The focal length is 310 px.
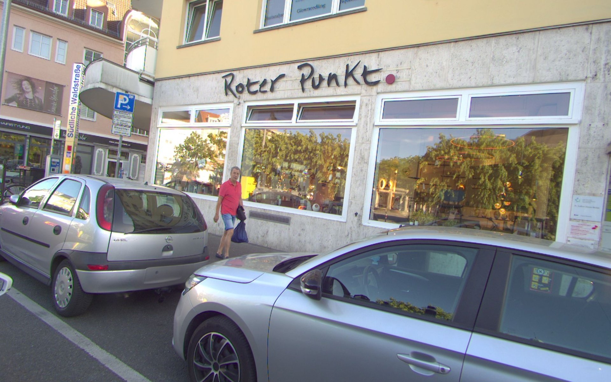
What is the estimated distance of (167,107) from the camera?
988 cm

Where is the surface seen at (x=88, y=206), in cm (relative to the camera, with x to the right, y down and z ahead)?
(-227, 7, 327)

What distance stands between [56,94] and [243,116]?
21.8 meters

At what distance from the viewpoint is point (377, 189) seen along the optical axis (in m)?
6.79

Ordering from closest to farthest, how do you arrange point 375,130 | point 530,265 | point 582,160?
point 530,265, point 582,160, point 375,130

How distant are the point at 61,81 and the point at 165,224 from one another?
85.0 feet

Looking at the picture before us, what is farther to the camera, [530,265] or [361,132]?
[361,132]

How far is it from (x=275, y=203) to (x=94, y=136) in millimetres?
22482

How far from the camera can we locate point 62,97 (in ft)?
73.6

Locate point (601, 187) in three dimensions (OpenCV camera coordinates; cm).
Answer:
(430, -16, 459)

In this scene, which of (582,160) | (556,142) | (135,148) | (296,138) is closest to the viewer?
(582,160)

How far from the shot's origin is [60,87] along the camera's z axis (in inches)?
879

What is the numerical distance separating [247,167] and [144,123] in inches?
322

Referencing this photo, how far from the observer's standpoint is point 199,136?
11.5 metres

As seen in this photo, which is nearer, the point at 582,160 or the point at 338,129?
the point at 582,160

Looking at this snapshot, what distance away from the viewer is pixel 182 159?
1103 centimetres

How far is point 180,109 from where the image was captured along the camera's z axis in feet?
31.3

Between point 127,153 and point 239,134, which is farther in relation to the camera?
point 127,153

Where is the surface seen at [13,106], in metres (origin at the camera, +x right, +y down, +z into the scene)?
(-19.51, -5.97, 20.88)

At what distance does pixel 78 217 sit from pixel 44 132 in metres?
24.9

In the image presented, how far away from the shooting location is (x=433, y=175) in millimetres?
18653

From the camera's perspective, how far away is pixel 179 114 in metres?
10.9

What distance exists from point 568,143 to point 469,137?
1705mm
